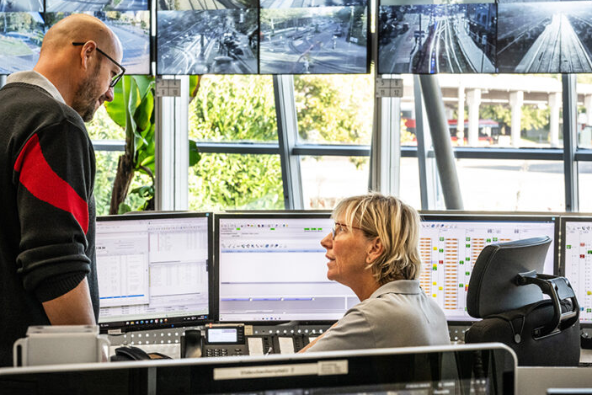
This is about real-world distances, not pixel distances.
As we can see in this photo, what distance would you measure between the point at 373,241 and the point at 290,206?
457cm

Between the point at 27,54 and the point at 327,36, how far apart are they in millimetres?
1528

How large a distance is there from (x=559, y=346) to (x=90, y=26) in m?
1.75

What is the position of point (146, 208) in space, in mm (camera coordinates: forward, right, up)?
(5310, -889, -65)

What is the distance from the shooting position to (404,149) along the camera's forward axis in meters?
6.66

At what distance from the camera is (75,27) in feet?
7.14

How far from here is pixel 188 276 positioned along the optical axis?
3.09 metres

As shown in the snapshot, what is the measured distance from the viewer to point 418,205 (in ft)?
21.8

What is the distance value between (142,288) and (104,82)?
3.22 ft

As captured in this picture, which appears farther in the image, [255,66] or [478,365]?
[255,66]

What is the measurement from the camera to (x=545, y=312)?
9.24 ft

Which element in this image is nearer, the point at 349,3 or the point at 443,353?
the point at 443,353

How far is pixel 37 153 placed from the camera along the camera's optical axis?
1888 millimetres

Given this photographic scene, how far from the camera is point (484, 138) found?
6738 millimetres

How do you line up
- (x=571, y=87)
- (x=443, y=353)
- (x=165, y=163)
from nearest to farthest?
(x=443, y=353)
(x=165, y=163)
(x=571, y=87)

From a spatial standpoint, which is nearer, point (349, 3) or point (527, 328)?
point (527, 328)

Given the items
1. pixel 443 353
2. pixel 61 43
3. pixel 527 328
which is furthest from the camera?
pixel 527 328

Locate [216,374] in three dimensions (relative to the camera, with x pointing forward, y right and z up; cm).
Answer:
(101, -9, -20)

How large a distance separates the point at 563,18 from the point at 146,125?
2.40 meters

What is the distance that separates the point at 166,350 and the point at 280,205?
395 cm

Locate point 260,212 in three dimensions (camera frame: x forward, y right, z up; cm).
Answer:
(313, -12, -5)

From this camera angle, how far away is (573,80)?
21.0 feet

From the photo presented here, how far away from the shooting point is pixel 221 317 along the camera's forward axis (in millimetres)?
3125
